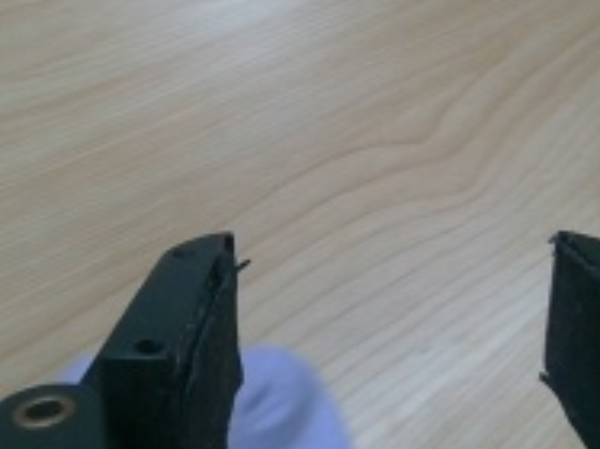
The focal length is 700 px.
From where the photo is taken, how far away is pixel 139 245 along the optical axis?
0.22 m

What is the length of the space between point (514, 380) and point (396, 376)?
0.111ft

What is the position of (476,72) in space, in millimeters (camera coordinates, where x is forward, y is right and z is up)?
(266, 68, 58)

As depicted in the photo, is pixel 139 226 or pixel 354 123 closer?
pixel 139 226

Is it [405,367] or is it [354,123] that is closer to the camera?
[405,367]

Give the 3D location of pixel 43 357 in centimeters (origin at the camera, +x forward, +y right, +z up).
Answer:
(19.5, -7.1, -3.7)

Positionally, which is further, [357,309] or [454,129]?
[454,129]

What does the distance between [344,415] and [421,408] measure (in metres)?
0.02

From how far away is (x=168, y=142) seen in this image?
0.24 metres

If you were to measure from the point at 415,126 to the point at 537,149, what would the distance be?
0.04m

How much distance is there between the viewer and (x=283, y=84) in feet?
0.85

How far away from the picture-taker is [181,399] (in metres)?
0.07

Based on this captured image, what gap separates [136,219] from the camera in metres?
0.22

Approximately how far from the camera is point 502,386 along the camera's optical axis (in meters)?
0.19

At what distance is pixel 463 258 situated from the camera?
0.22 meters

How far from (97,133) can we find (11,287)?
64 mm

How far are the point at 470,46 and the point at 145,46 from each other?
0.13 m

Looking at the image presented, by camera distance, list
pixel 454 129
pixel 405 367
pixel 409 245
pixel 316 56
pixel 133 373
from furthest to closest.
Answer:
pixel 316 56, pixel 454 129, pixel 409 245, pixel 405 367, pixel 133 373

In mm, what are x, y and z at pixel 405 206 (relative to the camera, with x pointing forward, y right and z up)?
(228, 35, 6)

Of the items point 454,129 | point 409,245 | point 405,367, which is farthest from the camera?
point 454,129

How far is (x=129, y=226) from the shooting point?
0.22m

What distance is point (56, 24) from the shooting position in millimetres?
276
